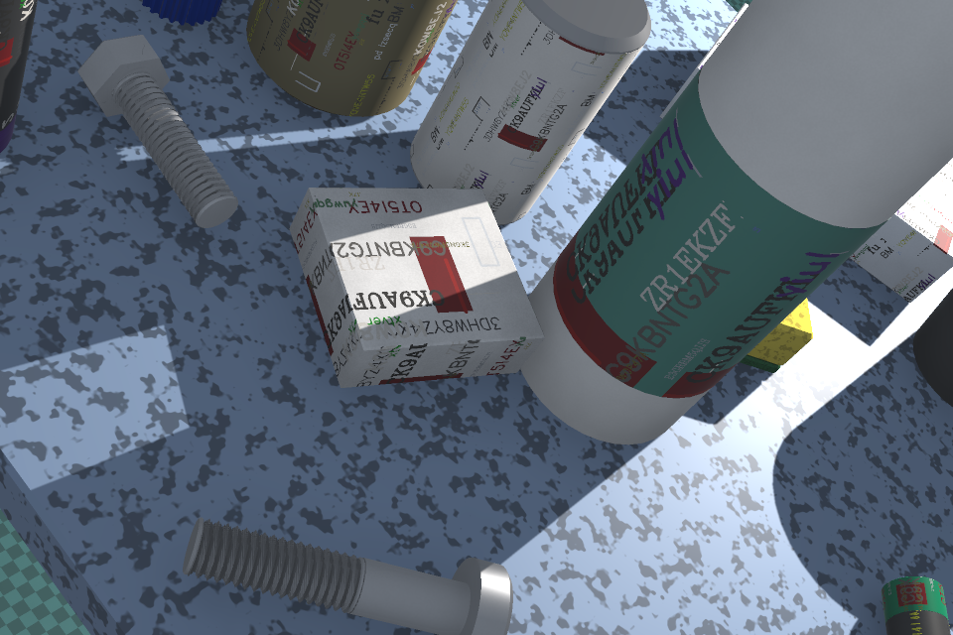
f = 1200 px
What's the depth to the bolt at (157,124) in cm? 49.1 cm
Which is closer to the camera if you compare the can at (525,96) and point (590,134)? The can at (525,96)
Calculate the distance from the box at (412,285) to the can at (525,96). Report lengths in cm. 9.3 cm
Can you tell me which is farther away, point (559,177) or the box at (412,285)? Point (559,177)
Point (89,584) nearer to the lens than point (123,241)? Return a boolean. True
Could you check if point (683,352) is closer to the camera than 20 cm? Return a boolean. False
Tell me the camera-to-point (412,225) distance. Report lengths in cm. 50.8 cm
